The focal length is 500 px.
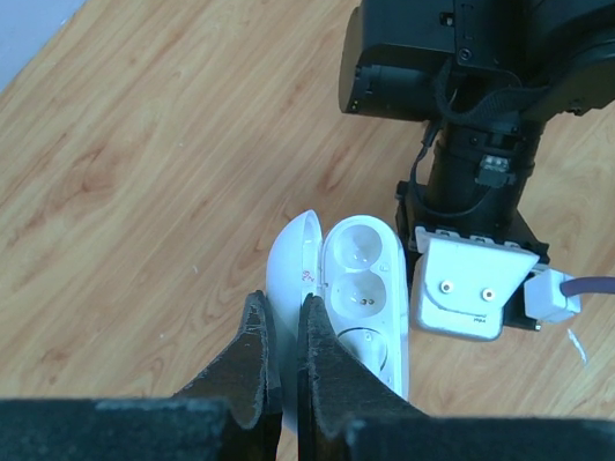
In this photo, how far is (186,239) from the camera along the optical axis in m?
0.454

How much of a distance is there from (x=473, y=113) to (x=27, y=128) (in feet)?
1.459

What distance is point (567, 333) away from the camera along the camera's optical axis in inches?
16.00

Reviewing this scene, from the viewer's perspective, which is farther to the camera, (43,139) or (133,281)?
(43,139)

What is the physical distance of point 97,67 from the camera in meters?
0.517

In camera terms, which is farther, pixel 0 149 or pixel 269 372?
pixel 0 149

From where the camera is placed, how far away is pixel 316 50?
0.505 meters

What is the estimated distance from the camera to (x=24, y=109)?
0.508 m

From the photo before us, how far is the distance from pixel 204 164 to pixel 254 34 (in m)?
0.151

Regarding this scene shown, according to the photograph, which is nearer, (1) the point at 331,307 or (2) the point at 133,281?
(1) the point at 331,307

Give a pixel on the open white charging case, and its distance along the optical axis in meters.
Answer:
(362, 294), 0.146 meters

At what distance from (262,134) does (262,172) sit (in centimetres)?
4.0

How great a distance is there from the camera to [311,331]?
11.1cm

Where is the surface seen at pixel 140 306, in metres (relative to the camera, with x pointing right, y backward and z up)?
(-0.149, -0.439, -0.068)

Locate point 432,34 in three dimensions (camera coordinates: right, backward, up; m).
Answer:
(0.059, -0.240, 0.093)

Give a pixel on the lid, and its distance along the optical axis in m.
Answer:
(291, 267), 0.137 m

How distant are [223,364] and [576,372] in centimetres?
39.2

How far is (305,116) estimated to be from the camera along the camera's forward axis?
1.586 feet

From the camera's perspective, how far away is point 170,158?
48.0 centimetres
